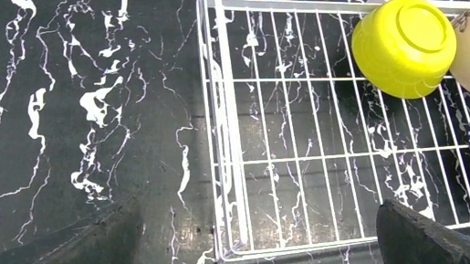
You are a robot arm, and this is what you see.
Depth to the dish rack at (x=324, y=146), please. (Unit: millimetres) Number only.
436
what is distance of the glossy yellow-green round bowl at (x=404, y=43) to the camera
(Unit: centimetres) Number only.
38.7
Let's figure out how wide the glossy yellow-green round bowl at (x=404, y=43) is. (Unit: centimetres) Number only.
10.1
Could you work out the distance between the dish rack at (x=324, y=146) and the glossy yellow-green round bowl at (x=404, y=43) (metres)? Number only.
0.133
